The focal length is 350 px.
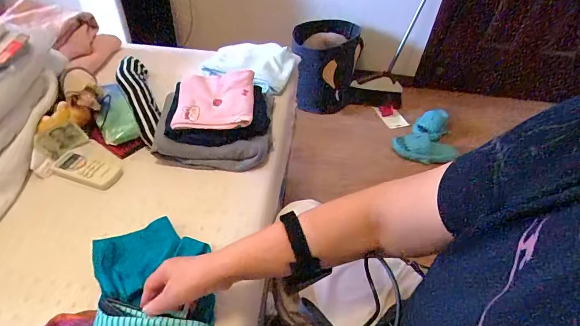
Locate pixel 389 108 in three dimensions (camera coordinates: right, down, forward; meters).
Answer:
(0.563, -0.309, 1.980)

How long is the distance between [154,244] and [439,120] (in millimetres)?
1555

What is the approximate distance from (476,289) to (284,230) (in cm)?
21.5

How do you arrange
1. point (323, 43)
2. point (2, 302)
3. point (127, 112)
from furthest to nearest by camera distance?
1. point (323, 43)
2. point (127, 112)
3. point (2, 302)

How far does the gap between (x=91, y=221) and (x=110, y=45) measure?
1.949 ft

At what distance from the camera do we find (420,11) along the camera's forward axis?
5.381 feet

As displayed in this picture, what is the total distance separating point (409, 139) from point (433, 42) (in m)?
0.56

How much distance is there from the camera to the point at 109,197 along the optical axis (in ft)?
2.11

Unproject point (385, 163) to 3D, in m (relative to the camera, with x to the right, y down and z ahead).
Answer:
(0.473, 0.001, 1.733)

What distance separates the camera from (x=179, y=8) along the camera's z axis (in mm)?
2195

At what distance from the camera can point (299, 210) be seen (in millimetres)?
686

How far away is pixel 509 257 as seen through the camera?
289mm

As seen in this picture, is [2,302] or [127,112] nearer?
[2,302]

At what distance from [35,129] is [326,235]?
1.988 feet

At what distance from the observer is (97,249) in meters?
0.53

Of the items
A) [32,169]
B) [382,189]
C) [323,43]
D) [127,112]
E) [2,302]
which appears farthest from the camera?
[323,43]

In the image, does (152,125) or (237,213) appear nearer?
(237,213)

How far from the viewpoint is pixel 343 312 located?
576mm

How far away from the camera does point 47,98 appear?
71.6 centimetres

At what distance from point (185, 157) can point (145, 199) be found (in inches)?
4.25

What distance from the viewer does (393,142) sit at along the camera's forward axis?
1673mm

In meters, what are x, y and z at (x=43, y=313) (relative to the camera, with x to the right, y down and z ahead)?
(-0.352, 0.215, 0.502)

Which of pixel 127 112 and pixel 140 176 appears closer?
pixel 140 176
